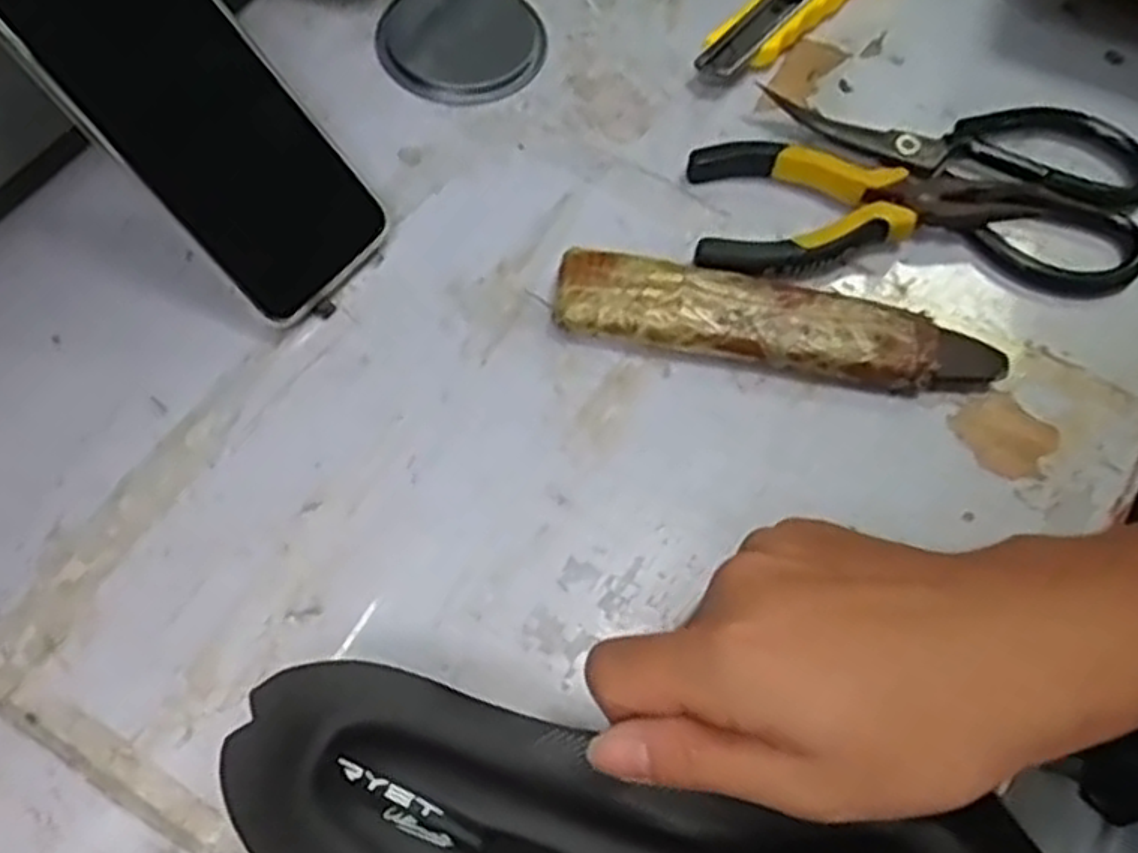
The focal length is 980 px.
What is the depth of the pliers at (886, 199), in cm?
44.0
